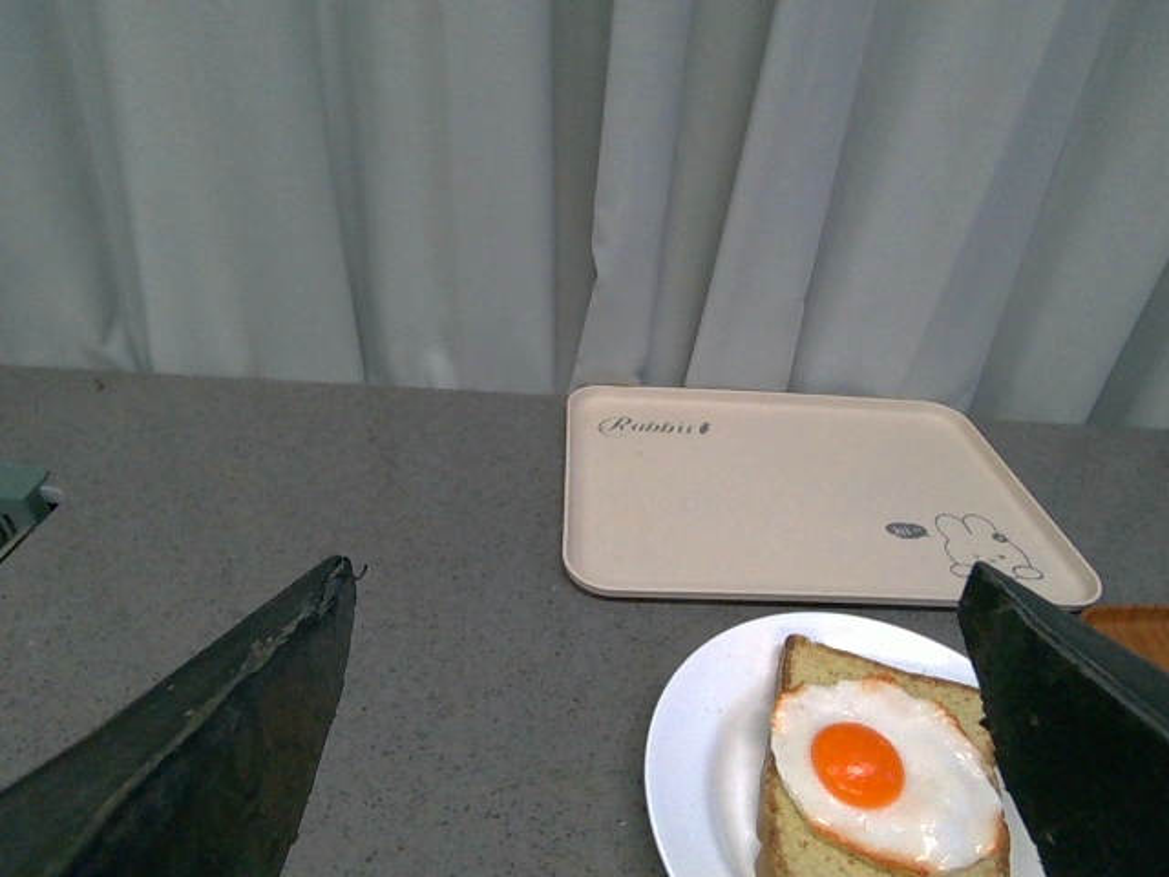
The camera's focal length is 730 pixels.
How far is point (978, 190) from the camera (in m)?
0.58
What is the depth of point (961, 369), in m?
0.70
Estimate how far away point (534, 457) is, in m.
0.61
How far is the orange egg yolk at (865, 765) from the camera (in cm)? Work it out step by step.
Real size: about 4.1 cm
Edge pixels: (813, 765), (903, 765)
Size in pixels = 903 - 813 = 90 px
Depth = focal length * real size / size in pixels = 730 * 4.1 / 90 = 33.3 cm
